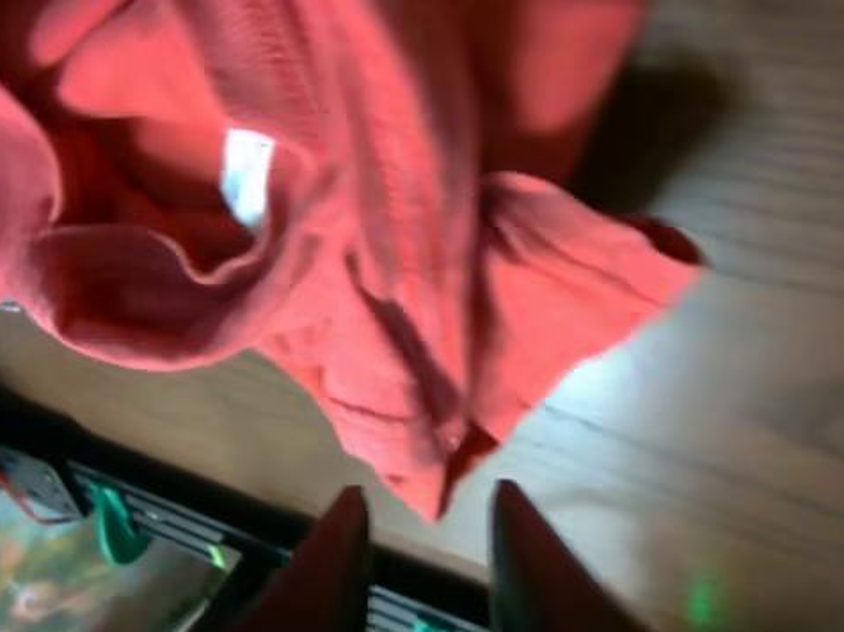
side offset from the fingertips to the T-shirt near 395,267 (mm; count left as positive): 7
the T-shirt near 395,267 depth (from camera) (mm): 129
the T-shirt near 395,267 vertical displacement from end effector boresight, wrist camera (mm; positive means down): -28
